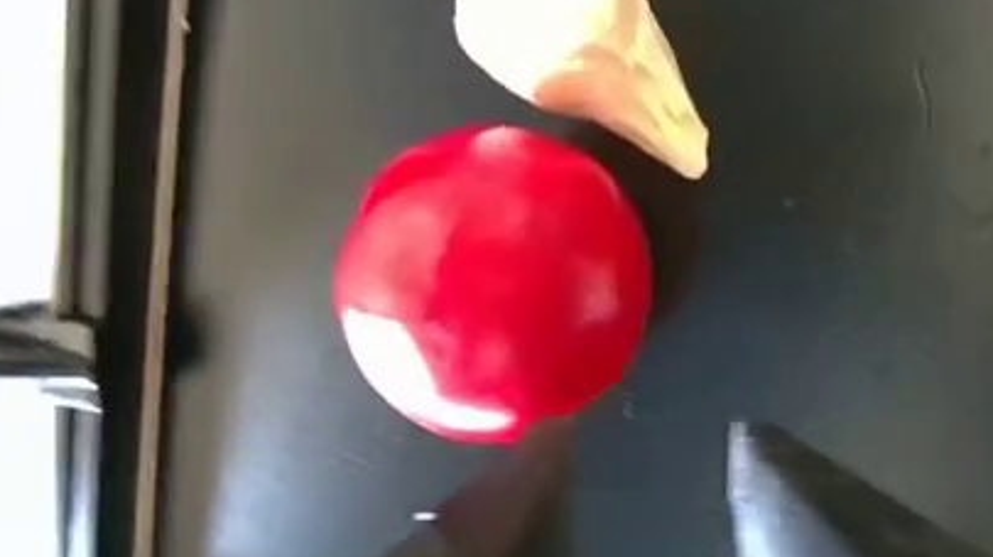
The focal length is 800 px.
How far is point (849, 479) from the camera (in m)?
0.08
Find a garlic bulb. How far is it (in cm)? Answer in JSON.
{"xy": [582, 33], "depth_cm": 15.2}
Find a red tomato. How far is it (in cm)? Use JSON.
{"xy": [494, 283], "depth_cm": 13.9}
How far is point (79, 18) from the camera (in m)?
0.21
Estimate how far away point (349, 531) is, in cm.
23.1
